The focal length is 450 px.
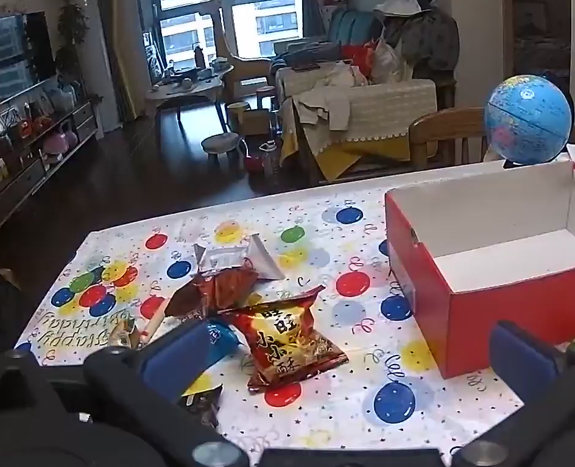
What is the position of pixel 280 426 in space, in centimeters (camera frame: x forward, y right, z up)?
(39.3, -1.1, -17.7)

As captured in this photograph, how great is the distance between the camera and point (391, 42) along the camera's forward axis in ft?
7.54

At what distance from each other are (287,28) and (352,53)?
2.37m

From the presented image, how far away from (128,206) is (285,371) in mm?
2581

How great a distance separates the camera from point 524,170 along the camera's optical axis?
20.94 inches

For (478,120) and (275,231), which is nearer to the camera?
(275,231)

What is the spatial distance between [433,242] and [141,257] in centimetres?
44.7

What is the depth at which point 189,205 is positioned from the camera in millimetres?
2673

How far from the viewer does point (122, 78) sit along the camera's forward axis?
4.59 m

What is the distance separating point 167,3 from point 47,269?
3.64 metres

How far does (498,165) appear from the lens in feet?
2.63

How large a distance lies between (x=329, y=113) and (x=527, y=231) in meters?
1.64

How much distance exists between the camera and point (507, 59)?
212.4 cm

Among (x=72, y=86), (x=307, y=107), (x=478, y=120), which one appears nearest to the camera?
(x=478, y=120)

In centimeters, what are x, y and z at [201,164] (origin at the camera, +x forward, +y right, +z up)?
(321.5, -62.2, 48.8)

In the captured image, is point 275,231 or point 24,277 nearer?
point 275,231

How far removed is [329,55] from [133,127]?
8.109ft

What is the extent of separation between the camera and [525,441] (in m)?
0.06

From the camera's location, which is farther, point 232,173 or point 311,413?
point 232,173

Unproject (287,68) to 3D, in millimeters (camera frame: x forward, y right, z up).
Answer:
(2997, -18, 1133)

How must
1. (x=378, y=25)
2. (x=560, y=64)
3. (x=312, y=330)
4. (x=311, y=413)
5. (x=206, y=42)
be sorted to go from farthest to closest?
(x=206, y=42)
(x=560, y=64)
(x=378, y=25)
(x=312, y=330)
(x=311, y=413)

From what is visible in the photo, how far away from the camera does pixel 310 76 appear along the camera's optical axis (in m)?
2.64

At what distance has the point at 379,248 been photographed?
0.62 metres
